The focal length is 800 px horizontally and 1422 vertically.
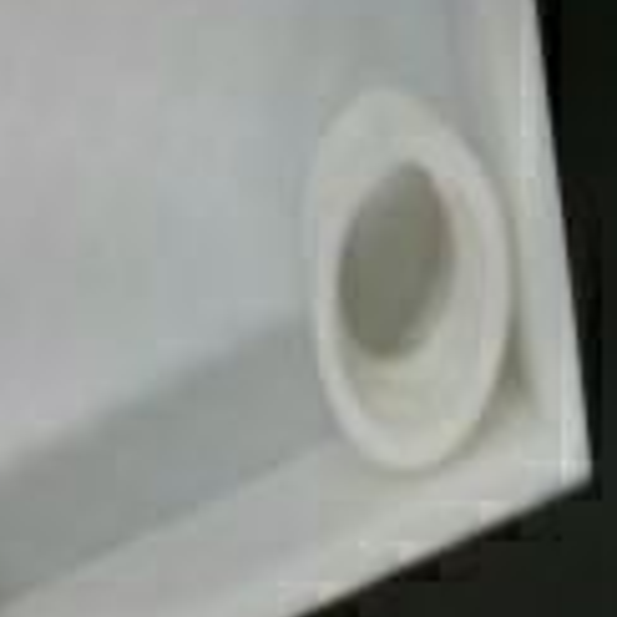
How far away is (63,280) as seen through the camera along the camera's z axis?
0.511ft

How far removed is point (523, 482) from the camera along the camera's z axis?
14.1 centimetres

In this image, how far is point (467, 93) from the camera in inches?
6.18

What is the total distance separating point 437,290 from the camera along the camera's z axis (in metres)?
0.160

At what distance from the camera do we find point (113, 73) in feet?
0.494

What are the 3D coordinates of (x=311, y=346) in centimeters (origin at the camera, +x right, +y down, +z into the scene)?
(0.0, 0.4, 16.2)

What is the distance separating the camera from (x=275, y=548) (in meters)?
0.146

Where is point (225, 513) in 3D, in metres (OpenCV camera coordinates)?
(-0.017, 0.024, 0.164)

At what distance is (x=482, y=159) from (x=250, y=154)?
0.044m

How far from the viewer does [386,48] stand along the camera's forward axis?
0.155 metres

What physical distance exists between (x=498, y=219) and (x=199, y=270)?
58 millimetres

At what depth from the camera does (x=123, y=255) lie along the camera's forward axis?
0.512 feet

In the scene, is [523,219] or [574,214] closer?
[523,219]

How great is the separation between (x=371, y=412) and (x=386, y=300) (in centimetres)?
2.5

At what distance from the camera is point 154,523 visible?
165 mm

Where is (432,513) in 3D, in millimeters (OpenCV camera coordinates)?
(21, 20, 139)

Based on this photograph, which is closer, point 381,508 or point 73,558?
point 381,508

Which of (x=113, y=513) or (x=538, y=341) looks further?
(x=113, y=513)

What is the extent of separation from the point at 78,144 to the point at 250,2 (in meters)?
0.037

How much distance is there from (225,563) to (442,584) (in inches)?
2.03

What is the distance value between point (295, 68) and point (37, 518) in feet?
0.244
